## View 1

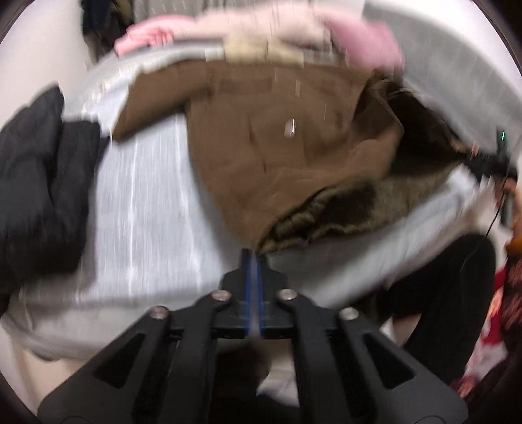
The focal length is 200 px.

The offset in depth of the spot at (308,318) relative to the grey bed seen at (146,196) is -6.1 inches.
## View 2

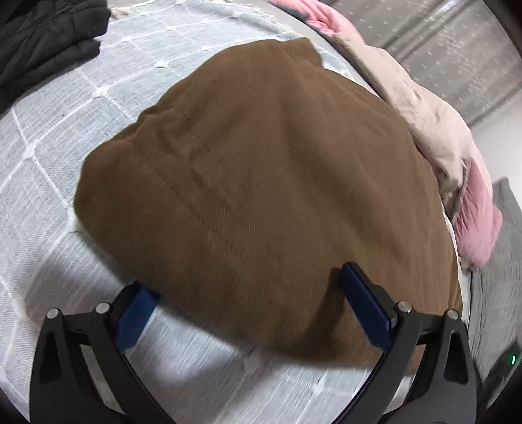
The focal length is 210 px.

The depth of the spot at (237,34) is 9.2 inches.
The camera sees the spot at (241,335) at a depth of 3.9 inches.
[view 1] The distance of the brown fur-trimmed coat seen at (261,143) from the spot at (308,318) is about 8.6 inches.
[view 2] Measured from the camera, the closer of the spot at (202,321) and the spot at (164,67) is the spot at (202,321).
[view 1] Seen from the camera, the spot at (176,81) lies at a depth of 12.0 inches.
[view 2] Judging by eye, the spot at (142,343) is 3.1 inches from the camera.
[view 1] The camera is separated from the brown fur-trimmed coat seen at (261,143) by 9.7 inches.
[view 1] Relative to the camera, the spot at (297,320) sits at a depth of 2.6 inches.
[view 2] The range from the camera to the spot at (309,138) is 5.4 inches.
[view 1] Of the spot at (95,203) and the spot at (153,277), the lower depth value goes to the spot at (153,277).
